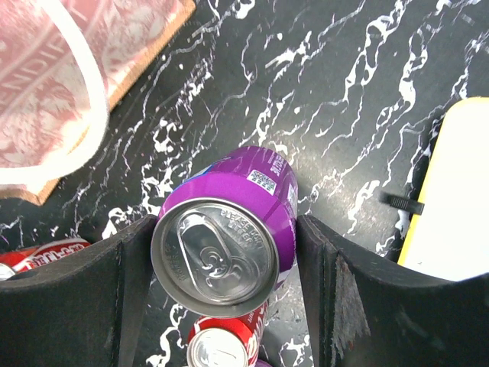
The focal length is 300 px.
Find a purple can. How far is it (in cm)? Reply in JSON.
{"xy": [223, 244], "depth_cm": 12.4}
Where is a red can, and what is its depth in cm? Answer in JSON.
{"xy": [219, 342], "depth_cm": 25.5}
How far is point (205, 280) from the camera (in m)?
0.127
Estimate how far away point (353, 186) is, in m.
0.343
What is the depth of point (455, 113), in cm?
29.4
